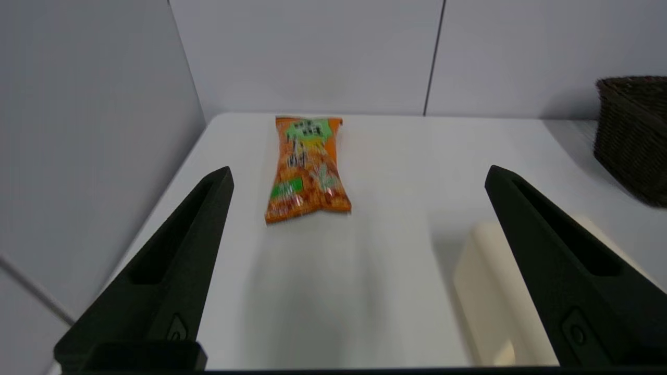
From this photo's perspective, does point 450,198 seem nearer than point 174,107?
Yes

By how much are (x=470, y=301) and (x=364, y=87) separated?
15.28 inches

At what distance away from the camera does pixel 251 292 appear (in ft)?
1.10

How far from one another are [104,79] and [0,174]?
0.498 feet

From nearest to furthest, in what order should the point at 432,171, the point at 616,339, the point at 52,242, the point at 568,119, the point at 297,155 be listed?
the point at 616,339, the point at 52,242, the point at 297,155, the point at 432,171, the point at 568,119

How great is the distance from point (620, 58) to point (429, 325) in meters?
0.53

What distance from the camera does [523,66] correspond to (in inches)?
20.85

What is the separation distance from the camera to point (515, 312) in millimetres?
225

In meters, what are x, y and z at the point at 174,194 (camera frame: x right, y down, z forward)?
(-0.218, 0.003, 0.446)

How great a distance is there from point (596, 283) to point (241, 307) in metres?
0.31

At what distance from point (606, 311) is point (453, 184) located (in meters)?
0.40

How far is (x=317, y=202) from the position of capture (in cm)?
38.9

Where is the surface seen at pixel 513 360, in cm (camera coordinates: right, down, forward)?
(12.0, 11.5, 22.9)

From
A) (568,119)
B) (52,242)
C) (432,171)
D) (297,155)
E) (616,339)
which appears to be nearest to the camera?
(616,339)

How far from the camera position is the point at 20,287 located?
10.65 inches

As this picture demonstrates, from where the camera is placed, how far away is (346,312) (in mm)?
319

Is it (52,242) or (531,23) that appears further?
(531,23)

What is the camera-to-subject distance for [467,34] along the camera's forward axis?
50.0cm

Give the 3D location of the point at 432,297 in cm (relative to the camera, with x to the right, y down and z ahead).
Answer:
(9.2, 10.4, 32.9)

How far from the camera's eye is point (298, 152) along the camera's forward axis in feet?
1.40

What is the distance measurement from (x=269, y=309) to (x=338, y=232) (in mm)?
118

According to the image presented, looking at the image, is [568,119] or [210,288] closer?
[210,288]

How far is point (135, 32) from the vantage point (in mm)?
415
